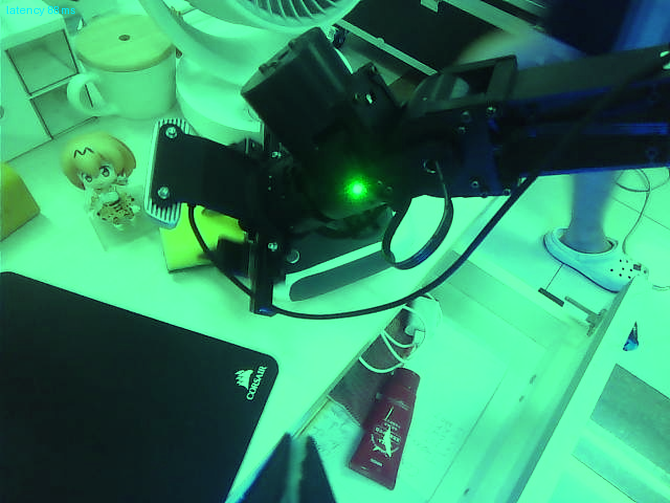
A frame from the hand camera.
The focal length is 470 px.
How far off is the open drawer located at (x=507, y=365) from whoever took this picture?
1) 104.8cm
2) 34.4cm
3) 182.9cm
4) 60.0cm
4
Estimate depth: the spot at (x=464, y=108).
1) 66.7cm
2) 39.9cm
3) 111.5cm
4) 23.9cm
4
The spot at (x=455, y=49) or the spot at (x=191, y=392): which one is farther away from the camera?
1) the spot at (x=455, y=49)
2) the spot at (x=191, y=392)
1
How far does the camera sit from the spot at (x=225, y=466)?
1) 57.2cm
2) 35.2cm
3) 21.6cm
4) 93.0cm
2
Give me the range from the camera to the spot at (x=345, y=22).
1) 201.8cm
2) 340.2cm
1
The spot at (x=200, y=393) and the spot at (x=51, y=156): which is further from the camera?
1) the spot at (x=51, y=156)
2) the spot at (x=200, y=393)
1
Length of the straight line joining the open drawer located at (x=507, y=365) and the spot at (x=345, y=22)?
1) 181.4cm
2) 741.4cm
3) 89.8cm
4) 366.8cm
1
